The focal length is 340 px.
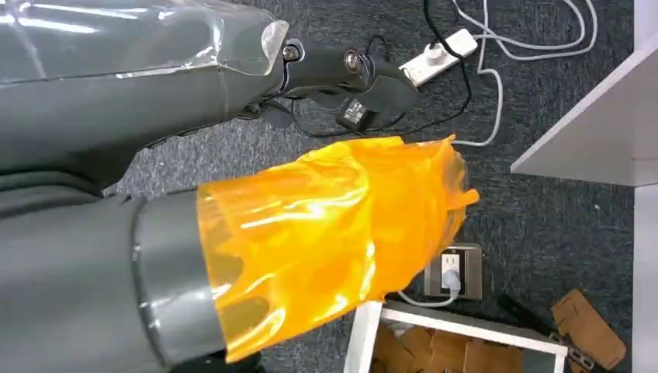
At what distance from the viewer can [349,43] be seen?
2.280 feet

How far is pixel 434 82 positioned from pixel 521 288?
0.428 meters

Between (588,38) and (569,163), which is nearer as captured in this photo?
(569,163)

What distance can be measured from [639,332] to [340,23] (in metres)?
0.807

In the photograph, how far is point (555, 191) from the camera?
642 millimetres

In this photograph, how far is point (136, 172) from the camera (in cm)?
64.8

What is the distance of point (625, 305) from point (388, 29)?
69.3 cm

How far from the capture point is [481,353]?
1.808 feet

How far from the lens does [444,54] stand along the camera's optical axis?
0.648 metres

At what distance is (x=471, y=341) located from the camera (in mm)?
550

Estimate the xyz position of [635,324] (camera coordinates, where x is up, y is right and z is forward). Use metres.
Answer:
(-0.245, 0.554, 0.602)

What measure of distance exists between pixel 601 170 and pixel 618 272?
8.26 inches

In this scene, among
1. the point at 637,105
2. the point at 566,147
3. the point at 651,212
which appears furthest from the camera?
the point at 651,212

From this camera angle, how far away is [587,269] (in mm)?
621

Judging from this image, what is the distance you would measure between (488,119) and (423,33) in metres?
0.224

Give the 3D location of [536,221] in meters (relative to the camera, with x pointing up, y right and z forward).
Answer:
(-0.063, 0.395, 0.634)

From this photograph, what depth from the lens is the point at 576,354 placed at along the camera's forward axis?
1.964ft

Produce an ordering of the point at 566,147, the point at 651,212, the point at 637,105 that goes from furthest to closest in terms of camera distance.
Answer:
1. the point at 651,212
2. the point at 566,147
3. the point at 637,105

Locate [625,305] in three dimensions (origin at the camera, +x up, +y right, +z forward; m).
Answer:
(-0.214, 0.544, 0.612)

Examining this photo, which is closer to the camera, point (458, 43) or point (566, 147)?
point (566, 147)

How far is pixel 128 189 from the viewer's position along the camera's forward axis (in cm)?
64.4

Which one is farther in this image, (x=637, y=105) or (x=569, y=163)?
(x=569, y=163)

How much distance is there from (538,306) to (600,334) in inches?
4.65
